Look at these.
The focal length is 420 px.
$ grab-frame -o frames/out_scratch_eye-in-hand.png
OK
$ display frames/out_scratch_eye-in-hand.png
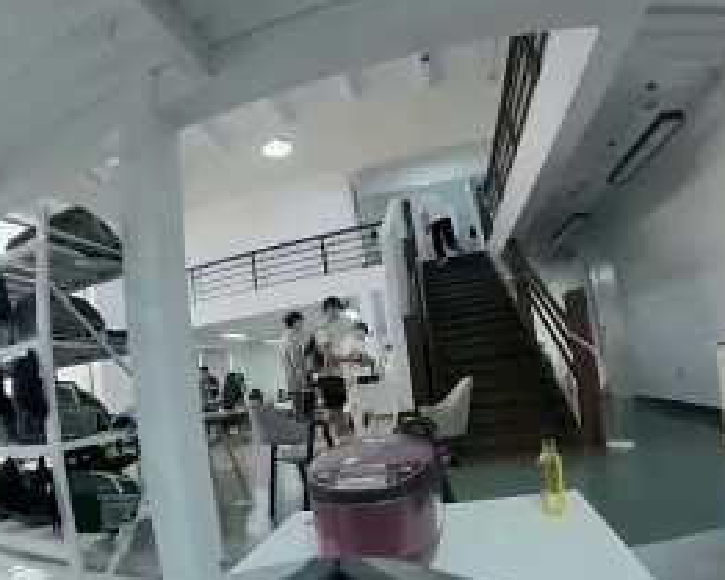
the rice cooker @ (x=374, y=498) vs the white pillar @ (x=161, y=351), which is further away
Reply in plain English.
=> Of the rice cooker @ (x=374, y=498) and the white pillar @ (x=161, y=351), the one sitting further away is the white pillar.
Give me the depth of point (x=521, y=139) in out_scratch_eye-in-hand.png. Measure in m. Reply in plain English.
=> In camera coordinates, point (x=521, y=139) in out_scratch_eye-in-hand.png has a depth of 3.82 m.
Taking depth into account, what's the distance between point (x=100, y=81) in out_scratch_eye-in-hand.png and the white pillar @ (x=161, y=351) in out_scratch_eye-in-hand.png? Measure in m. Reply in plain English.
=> Measured in 3D, the distance from point (x=100, y=81) in out_scratch_eye-in-hand.png to the white pillar @ (x=161, y=351) in out_scratch_eye-in-hand.png is 1.54 m.
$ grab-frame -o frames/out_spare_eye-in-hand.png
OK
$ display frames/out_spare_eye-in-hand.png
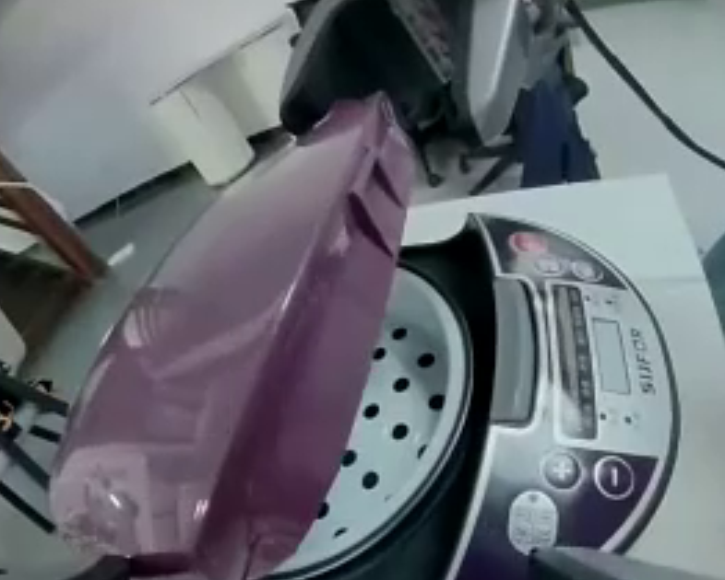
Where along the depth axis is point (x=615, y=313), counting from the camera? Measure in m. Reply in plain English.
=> Along the camera's viewing axis, point (x=615, y=313) is 0.18 m out.
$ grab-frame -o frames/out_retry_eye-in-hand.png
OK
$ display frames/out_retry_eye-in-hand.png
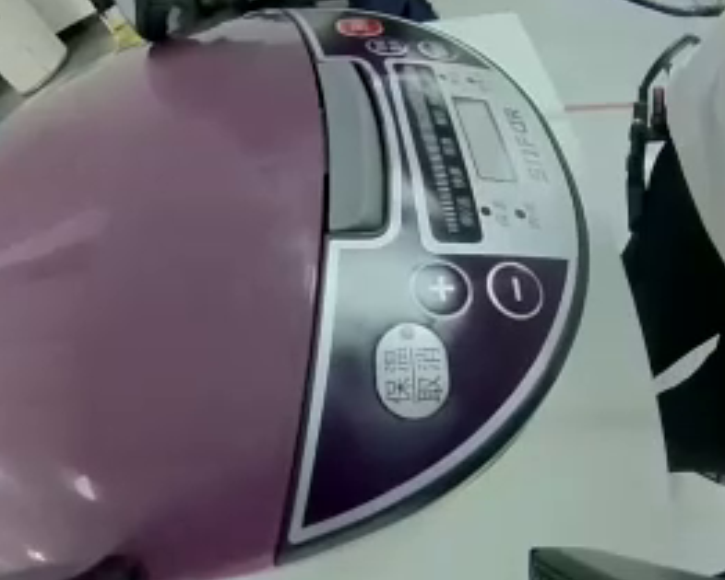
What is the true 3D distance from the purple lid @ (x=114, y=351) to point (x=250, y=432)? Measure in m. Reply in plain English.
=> The purple lid @ (x=114, y=351) and point (x=250, y=432) are 0.04 m apart.
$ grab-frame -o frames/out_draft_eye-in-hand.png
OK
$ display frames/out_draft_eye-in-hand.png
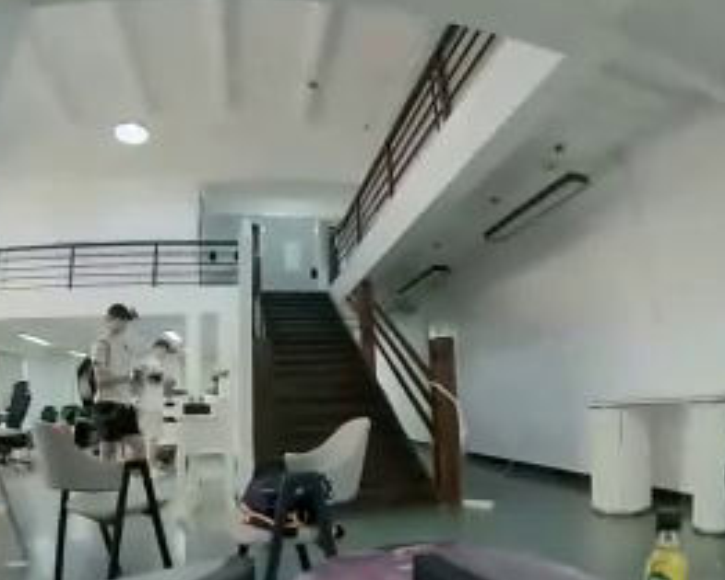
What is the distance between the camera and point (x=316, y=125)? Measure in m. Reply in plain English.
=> In this image, the depth of point (x=316, y=125) is roughly 7.65 m.
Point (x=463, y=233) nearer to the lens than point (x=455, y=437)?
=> no
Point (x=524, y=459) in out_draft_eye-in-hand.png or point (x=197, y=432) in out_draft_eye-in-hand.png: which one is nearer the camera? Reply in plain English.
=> In the depth comparison of point (x=524, y=459) in out_draft_eye-in-hand.png and point (x=197, y=432) in out_draft_eye-in-hand.png, the closer one is point (x=197, y=432) in out_draft_eye-in-hand.png.
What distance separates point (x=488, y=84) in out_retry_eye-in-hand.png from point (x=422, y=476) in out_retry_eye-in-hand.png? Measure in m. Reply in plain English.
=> The 3D distance between point (x=488, y=84) in out_retry_eye-in-hand.png and point (x=422, y=476) in out_retry_eye-in-hand.png comes to 0.14 m.
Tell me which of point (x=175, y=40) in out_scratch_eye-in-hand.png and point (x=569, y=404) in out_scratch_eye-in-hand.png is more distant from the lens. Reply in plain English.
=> When point (x=175, y=40) in out_scratch_eye-in-hand.png and point (x=569, y=404) in out_scratch_eye-in-hand.png are compared by camera distance, the farther is point (x=569, y=404) in out_scratch_eye-in-hand.png.
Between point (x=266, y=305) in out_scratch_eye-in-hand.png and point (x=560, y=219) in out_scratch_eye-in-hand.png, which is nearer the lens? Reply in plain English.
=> For point (x=560, y=219) in out_scratch_eye-in-hand.png versus point (x=266, y=305) in out_scratch_eye-in-hand.png, closer to the camera is point (x=560, y=219) in out_scratch_eye-in-hand.png.
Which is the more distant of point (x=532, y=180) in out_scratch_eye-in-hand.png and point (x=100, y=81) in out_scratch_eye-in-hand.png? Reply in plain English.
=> Measured from the camera, the farther of point (x=532, y=180) in out_scratch_eye-in-hand.png and point (x=100, y=81) in out_scratch_eye-in-hand.png is point (x=532, y=180) in out_scratch_eye-in-hand.png.
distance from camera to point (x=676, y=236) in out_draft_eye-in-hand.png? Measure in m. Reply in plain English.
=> The distance between the lens and point (x=676, y=236) in out_draft_eye-in-hand.png is 2.52 m.
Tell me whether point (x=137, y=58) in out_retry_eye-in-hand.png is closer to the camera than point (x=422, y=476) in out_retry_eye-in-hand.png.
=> no
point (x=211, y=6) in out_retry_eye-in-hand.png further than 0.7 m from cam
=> yes
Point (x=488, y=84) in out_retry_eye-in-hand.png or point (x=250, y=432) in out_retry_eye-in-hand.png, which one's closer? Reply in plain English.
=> Of point (x=488, y=84) in out_retry_eye-in-hand.png and point (x=250, y=432) in out_retry_eye-in-hand.png, the one nearer the lens is point (x=250, y=432) in out_retry_eye-in-hand.png.
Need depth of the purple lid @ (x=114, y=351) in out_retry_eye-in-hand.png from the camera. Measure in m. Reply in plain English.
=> The camera sees the purple lid @ (x=114, y=351) in out_retry_eye-in-hand.png at a depth of 0.09 m.
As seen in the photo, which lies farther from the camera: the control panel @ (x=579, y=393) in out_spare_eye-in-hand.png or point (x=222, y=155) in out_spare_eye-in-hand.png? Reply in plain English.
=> Between point (x=222, y=155) in out_spare_eye-in-hand.png and the control panel @ (x=579, y=393) in out_spare_eye-in-hand.png, the one that lies farther from the camera is point (x=222, y=155) in out_spare_eye-in-hand.png.
